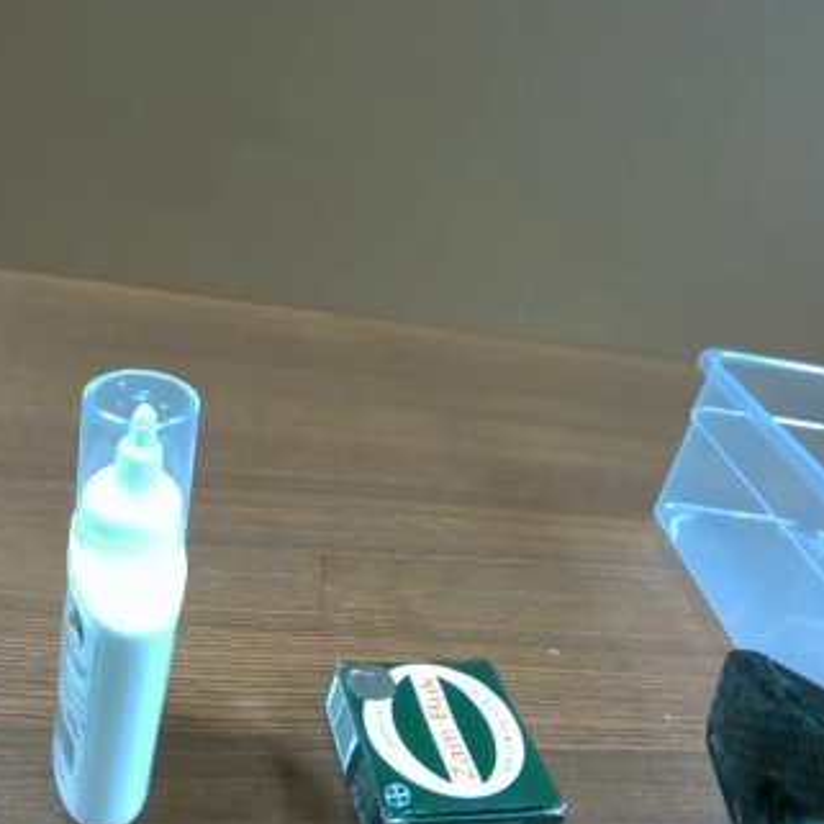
What horizontal-and-vertical displacement aligns the gripper with the small green box at 453,791?
A: left by 4.4 centimeters / down by 15.3 centimeters
B: right by 4.4 centimeters / up by 15.3 centimeters
C: left by 4.4 centimeters / up by 15.3 centimeters
D: right by 4.4 centimeters / down by 15.3 centimeters
D
Compute the distance along the gripper's forward axis from the finger tips to the bottle at 139,424.
A: 6.4 centimeters
B: 10.2 centimeters
B
What's the camera depth reading for the small green box at 453,791?
A: 26.0 centimeters
B: 40.7 centimeters
A
distance left right from fingers to the bottle at 139,424?
A: right by 4.0 centimeters
B: left by 4.0 centimeters
B
